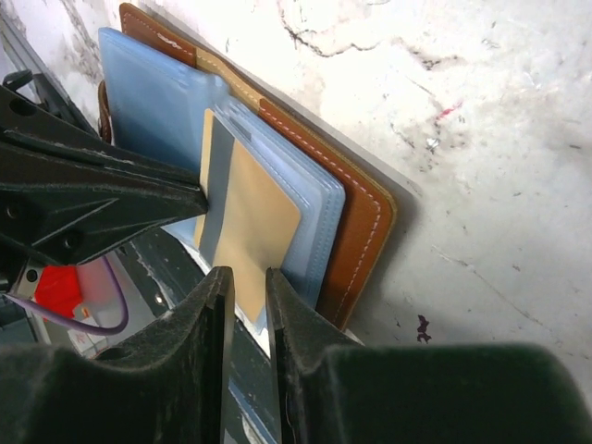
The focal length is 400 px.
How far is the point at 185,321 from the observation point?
0.089 metres

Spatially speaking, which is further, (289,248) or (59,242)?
(59,242)

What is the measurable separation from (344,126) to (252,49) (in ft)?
0.147

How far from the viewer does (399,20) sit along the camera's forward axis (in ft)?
0.296

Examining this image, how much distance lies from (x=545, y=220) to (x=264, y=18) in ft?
0.309

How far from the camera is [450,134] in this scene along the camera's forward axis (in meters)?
0.091

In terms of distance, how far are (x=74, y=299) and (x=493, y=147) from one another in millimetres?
816

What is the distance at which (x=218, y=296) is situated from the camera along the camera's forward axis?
10.8cm

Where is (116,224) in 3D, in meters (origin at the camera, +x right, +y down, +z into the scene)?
(-0.083, 0.001, 0.178)

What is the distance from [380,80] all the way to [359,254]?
1.85 inches

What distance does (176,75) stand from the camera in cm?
14.7

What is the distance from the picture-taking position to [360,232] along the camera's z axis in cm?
11.3

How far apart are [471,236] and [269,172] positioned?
6.1 cm

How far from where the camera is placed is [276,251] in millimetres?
141

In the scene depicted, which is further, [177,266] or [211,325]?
[177,266]

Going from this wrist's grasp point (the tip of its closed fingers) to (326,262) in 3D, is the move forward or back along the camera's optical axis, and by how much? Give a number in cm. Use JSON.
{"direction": "back", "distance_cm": 2.2}

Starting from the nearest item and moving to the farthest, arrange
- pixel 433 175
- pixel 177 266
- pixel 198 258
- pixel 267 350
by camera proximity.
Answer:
pixel 433 175 < pixel 267 350 < pixel 198 258 < pixel 177 266

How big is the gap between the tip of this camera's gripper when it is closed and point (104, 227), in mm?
81

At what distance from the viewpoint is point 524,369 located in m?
0.033

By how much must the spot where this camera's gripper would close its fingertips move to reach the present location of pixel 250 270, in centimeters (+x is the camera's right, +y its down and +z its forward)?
(-0.2, 0.0, 1.3)

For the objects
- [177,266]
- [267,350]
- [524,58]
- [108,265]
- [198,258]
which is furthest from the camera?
[108,265]

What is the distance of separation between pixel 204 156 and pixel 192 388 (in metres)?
0.104

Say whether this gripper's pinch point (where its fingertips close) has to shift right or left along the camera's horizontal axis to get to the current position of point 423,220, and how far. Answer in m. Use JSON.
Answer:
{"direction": "right", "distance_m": 0.049}

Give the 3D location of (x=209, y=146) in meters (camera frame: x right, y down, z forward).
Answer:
(-0.033, -0.028, 0.149)

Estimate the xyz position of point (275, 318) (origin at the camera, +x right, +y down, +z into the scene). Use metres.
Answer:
(-0.005, 0.024, 0.098)

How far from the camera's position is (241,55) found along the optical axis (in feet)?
0.445

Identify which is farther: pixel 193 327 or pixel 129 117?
pixel 129 117
